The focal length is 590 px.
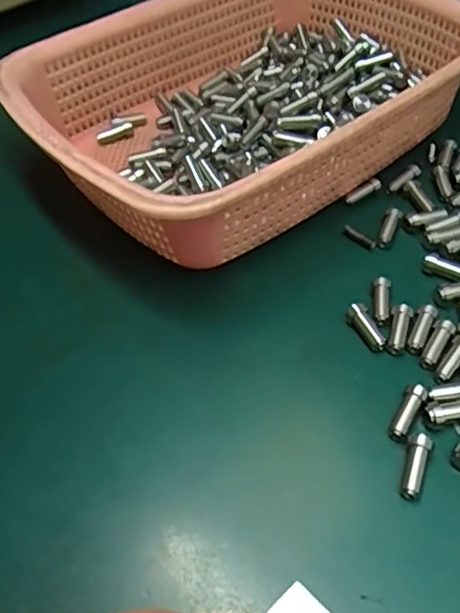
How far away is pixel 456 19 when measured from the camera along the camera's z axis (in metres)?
0.40

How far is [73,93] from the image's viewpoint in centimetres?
41.9

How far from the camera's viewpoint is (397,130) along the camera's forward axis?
358 mm

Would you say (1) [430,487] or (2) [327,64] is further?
(2) [327,64]

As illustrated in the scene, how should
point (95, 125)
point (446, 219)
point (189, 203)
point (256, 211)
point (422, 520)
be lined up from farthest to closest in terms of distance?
point (95, 125), point (446, 219), point (256, 211), point (189, 203), point (422, 520)

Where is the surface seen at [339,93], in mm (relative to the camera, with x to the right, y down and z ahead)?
(76, -147, 402)

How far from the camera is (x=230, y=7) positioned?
0.46 m

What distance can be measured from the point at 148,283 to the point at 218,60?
0.753ft

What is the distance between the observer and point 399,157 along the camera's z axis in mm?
390

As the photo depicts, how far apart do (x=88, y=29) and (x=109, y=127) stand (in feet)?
0.22

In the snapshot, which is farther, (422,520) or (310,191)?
(310,191)

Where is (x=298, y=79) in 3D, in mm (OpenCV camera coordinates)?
(50, -166, 426)

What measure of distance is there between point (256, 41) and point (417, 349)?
325 mm

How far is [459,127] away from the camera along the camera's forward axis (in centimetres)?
41.6

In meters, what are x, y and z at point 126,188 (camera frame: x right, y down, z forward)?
(-0.049, -0.057, 0.285)

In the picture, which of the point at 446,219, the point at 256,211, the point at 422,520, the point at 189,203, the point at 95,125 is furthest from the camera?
the point at 95,125

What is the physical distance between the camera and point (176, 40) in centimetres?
45.1

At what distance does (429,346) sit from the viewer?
295mm

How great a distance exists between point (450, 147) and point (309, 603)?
0.31 metres

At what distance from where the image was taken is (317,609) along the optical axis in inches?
8.95

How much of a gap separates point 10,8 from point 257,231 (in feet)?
1.42

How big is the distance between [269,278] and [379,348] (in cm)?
8.5

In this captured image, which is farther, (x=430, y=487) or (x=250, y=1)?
(x=250, y=1)
